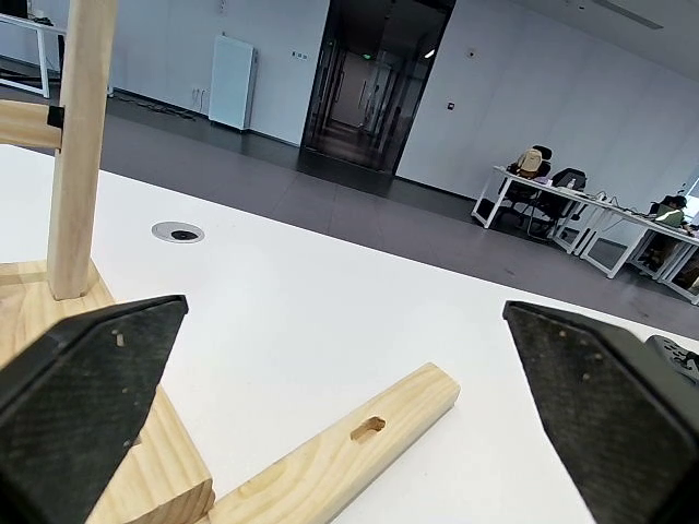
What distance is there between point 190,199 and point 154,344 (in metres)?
0.48

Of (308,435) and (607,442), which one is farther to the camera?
(308,435)

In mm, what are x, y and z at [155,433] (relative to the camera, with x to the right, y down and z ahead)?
(-88, 69, 151)

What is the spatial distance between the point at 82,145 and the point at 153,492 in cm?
20.1

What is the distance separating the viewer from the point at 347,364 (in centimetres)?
29.1

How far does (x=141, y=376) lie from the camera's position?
76 mm

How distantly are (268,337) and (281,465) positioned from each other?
0.422ft

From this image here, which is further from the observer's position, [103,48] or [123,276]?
[123,276]

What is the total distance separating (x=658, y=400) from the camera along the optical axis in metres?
0.05

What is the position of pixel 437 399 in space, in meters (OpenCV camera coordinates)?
(0.070, 0.091, 0.257)

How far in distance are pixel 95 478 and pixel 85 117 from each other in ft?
0.73

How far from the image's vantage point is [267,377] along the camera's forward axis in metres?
0.25

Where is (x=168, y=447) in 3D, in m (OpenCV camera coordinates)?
(-0.080, 0.073, 0.148)

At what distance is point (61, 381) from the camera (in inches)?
2.17

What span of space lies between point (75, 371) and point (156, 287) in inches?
11.00

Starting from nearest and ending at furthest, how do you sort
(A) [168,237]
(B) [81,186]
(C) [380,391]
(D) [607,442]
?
1. (D) [607,442]
2. (B) [81,186]
3. (C) [380,391]
4. (A) [168,237]

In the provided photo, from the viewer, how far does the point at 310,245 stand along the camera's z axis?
0.48 m

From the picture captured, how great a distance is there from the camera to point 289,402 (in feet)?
0.79

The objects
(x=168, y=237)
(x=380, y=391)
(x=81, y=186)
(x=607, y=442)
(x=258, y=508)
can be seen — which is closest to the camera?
(x=607, y=442)

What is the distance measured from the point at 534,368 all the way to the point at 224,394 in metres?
0.20

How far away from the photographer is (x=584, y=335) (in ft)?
0.21

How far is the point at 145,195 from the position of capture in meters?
0.46

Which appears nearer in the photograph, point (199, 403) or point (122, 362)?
point (122, 362)
